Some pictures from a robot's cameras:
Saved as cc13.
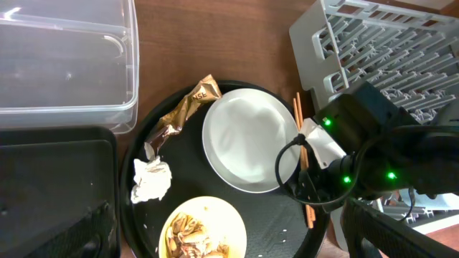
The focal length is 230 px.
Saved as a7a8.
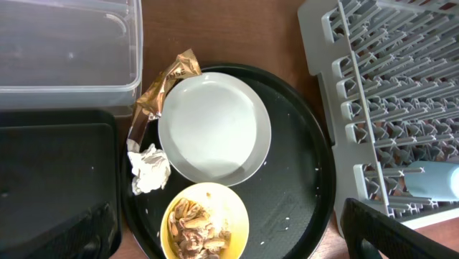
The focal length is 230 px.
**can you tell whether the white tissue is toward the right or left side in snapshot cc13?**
left

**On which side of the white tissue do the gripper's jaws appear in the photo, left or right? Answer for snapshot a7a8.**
right

